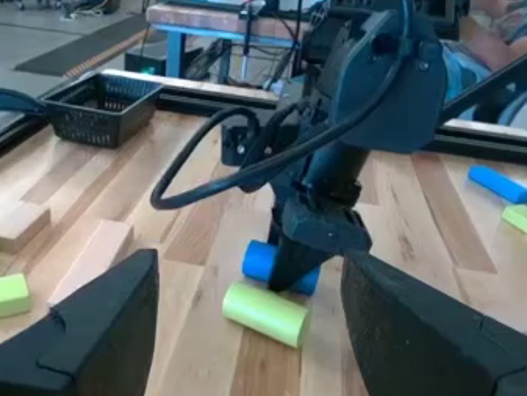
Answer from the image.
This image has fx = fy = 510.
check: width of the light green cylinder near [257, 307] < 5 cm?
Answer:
Yes
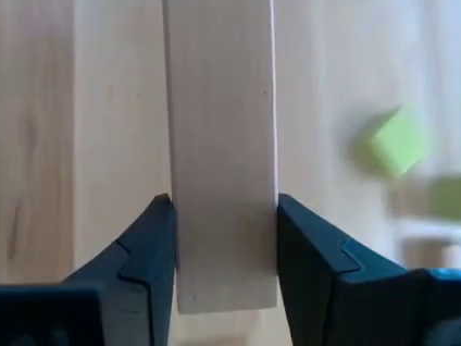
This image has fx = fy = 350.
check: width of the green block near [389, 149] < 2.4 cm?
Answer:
No
